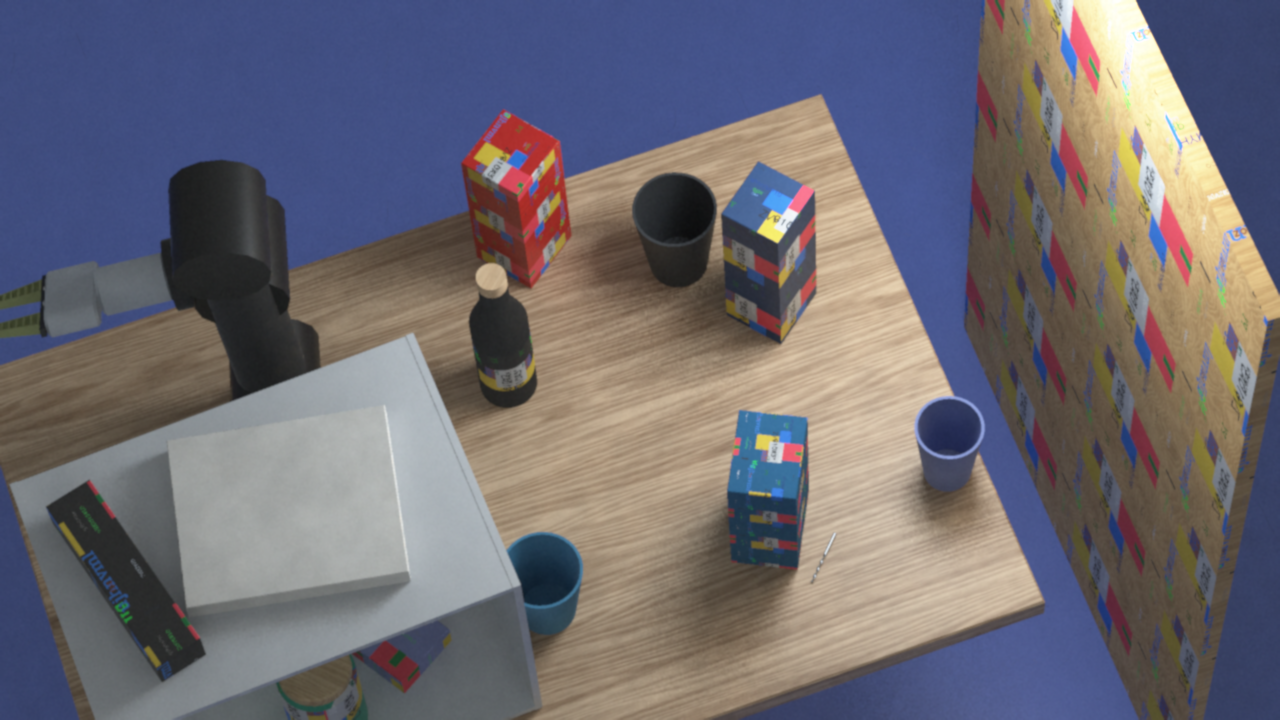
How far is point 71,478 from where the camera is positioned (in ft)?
12.44

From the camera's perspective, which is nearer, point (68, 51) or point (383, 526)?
point (383, 526)

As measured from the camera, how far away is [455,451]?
149.00 inches

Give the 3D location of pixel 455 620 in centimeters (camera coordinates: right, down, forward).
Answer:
(-18.5, 26.2, 402.5)

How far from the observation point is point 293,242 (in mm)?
5028

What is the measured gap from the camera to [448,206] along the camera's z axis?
5.04 m

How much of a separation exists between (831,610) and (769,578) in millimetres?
72

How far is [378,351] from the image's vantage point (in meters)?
3.84

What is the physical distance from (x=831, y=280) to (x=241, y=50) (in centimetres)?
124.6

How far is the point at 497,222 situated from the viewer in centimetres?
411.1

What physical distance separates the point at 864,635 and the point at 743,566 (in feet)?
0.47

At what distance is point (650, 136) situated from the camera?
5074 mm

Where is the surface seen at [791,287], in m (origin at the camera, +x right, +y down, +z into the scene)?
(0.155, -0.074, 4.085)

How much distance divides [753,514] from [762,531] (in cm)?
3.9

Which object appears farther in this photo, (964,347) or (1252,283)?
(964,347)

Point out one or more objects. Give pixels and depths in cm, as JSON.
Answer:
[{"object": "jar", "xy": [325, 693], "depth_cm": 384.8}, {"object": "box", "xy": [769, 252], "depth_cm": 399.1}]

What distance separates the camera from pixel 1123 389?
4.21 meters
